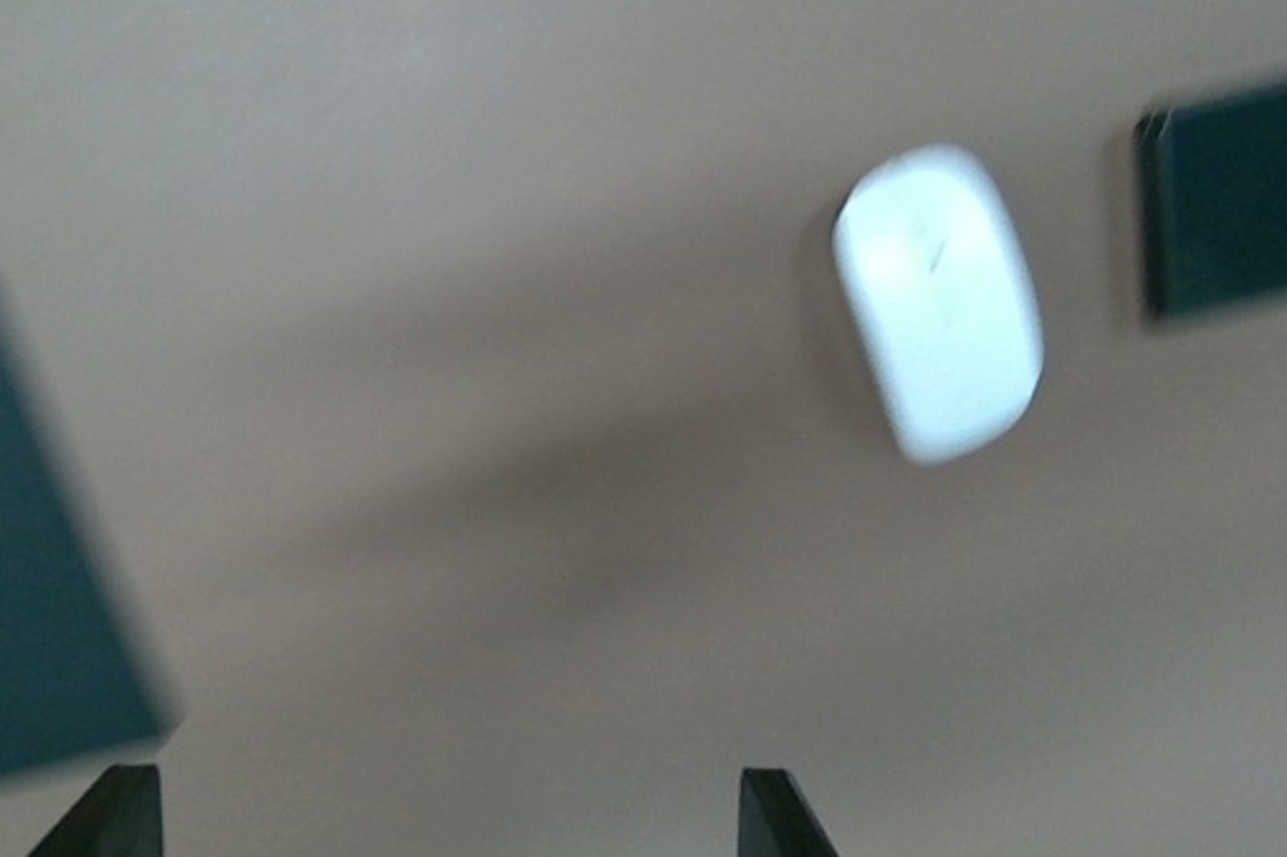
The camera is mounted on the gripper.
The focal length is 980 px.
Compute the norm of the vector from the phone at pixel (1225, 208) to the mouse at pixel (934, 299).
12 cm

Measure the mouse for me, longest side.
12 cm

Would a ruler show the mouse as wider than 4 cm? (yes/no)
yes

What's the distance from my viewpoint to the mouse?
37 cm

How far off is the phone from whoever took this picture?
37 cm

